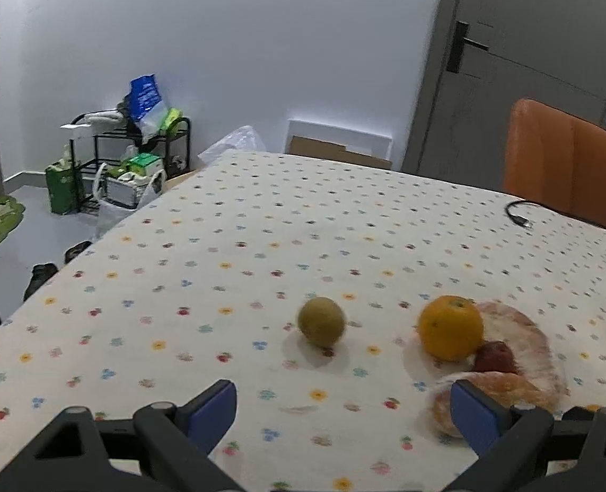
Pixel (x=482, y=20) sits 1.32 meters from the camera.
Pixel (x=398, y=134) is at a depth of 1.63 meters.
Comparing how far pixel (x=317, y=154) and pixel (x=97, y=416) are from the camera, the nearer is pixel (x=97, y=416).
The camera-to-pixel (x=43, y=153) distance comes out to 2.01 meters.
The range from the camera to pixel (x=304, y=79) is 1.60 meters.
